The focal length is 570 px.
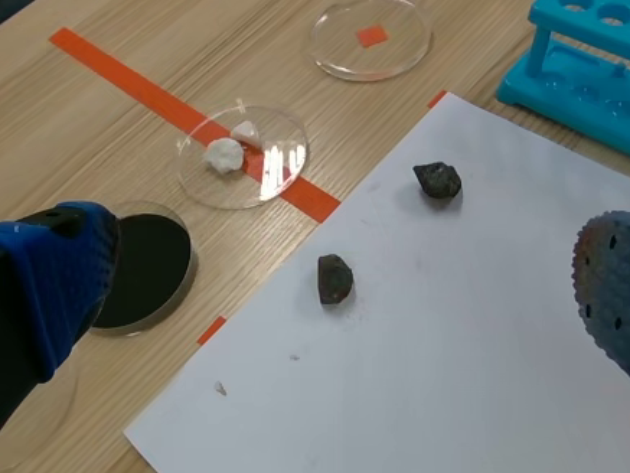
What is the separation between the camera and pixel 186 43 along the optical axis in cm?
45.8

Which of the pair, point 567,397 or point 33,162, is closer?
point 567,397

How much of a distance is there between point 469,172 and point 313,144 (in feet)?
0.338

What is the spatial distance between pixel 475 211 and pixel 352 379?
0.126 m

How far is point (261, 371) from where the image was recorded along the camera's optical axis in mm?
305

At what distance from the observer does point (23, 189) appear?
0.395 meters

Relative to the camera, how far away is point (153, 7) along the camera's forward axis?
0.489 m

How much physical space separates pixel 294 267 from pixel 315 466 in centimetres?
11.1

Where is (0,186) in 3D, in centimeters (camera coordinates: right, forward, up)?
(-23.0, 39.9, 3.6)

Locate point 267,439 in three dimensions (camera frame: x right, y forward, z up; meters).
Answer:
(-0.024, 0.286, -0.102)

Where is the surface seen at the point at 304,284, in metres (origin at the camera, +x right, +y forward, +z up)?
(-0.006, 0.330, -0.028)

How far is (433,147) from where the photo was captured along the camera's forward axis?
373mm

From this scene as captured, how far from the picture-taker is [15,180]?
1.313 feet

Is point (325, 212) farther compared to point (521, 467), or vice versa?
point (325, 212)

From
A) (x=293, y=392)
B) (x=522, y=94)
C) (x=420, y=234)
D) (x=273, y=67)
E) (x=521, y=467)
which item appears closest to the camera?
(x=521, y=467)

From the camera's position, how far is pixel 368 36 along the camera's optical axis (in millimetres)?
435

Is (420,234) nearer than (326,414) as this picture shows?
No

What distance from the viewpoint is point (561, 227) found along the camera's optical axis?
0.332 m

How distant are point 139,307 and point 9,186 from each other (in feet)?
0.521

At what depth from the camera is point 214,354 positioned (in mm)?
313

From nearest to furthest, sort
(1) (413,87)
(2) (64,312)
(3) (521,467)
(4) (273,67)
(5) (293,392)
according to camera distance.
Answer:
1. (2) (64,312)
2. (3) (521,467)
3. (5) (293,392)
4. (1) (413,87)
5. (4) (273,67)

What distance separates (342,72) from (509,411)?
257mm

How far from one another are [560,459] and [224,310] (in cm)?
18.6
